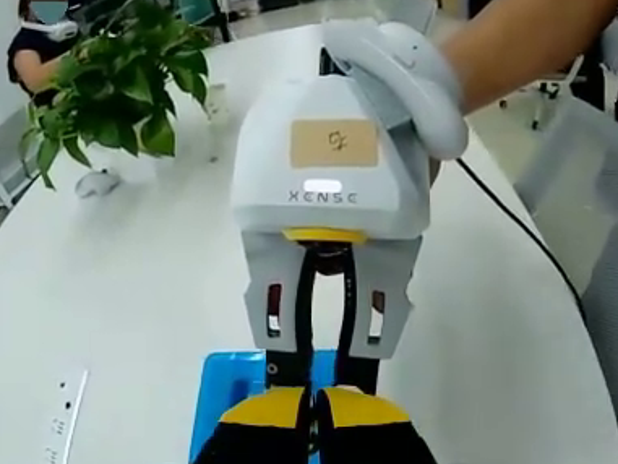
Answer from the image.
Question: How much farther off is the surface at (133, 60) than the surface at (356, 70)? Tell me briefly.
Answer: Roughly 30.7 centimeters.

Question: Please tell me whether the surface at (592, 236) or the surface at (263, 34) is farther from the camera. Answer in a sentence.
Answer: I'd go with the surface at (263, 34).

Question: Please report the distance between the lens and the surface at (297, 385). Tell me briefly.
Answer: Around 16.2 centimeters.

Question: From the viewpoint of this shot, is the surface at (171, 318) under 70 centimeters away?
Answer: yes

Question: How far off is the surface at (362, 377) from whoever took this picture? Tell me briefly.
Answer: Approximately 15.9 centimeters.

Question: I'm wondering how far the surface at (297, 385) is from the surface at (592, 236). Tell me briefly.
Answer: roughly 38.7 centimeters

